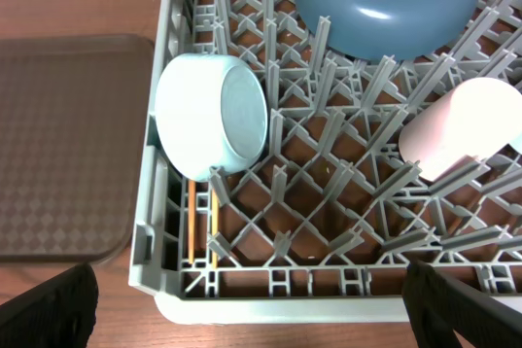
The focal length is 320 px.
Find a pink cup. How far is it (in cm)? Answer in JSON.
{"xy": [475, 120], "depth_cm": 24.5}
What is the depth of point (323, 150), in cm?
33.0
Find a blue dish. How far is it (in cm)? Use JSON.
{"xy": [402, 28], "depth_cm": 30.3}
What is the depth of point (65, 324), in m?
0.082
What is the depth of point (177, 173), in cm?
32.9
